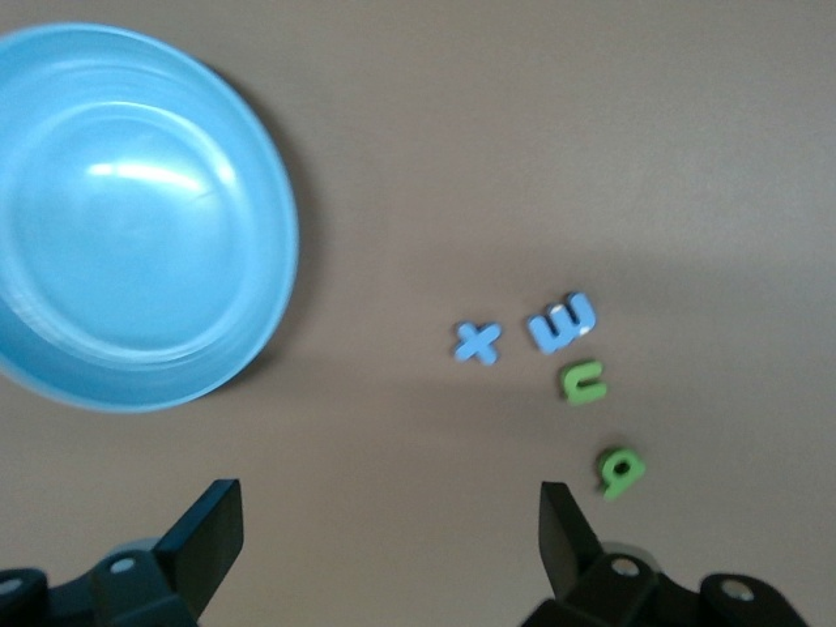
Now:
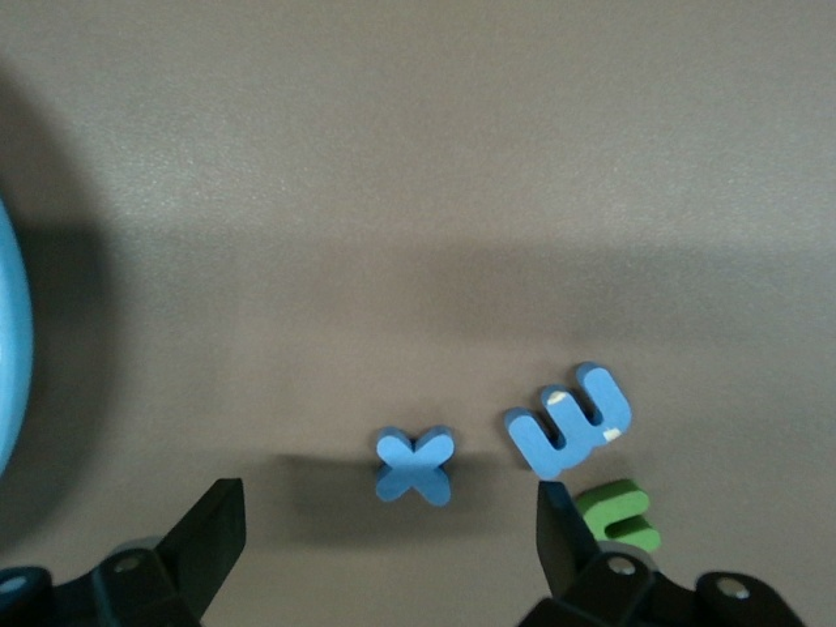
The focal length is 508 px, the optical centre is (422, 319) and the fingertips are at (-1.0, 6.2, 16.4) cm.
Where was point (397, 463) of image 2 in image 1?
[468, 339]
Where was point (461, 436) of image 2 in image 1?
[504, 328]
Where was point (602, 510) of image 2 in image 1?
[576, 371]
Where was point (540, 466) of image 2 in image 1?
[544, 346]
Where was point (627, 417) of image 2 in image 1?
[593, 321]
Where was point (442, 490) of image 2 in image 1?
[492, 355]
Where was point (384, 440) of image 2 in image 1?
[462, 327]
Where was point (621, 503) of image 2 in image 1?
[586, 368]
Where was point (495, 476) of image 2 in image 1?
[520, 351]
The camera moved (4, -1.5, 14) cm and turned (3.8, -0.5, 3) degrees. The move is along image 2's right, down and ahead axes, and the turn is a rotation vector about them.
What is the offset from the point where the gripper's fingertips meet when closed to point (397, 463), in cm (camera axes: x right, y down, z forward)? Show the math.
In image 1: (468, 339)
Lens distortion: small
With the camera's turn undone = (468, 339) rotated by (-3.8, 0.5, -3) degrees = (475, 370)
Shift in y = 370 - 463 = -93 px
Pixels from centre = 370 - 319 = 51 px
Depth = (focal length · move down - pixels from centre · move ahead) / shift = (508 · (-1.5) - 51 · 14) / (-93) = (-762 - 714) / (-93) = -1476 / (-93) = 15.9 cm
Right of the camera = (x - centre x) · depth / focal length = (397 - 422) · 15.9 / 508 = -0.8 cm
Down from the camera = (y - centre y) · depth / focal length = (463 - 319) · 15.9 / 508 = 4.5 cm
From the fingertips = (right, down, depth) - fingertips = (-0.8, 4.5, 15.9) - (-1.0, 6.2, 16.4) = (0.2, -1.7, -0.5) cm
If I closed now, would that point be between the fingertips? maybe
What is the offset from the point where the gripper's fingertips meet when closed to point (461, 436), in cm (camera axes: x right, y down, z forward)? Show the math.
In image 1: (504, 328)
Lens distortion: small
With the camera's turn undone = (504, 328) rotated by (-3.8, 0.5, -3) degrees = (510, 357)
Shift in y = 357 - 436 = -79 px
Pixels from centre = 357 - 319 = 38 px
Depth = (focal length · move down - pixels from centre · move ahead) / shift = (508 · (-1.5) - 38 · 14) / (-79) = (-762 - 532) / (-79) = -1294 / (-79) = 16.4 cm
Right of the camera = (x - centre x) · depth / focal length = (461 - 422) · 16.4 / 508 = 1.3 cm
Down from the camera = (y - centre y) · depth / focal length = (436 - 319) · 16.4 / 508 = 3.8 cm
From the fingertips = (right, down, depth) - fingertips = (1.3, 3.8, 16.4) - (-1.0, 6.2, 16.4) = (2.3, -2.4, 0.0) cm
If I closed now, would that point be between the fingertips? no
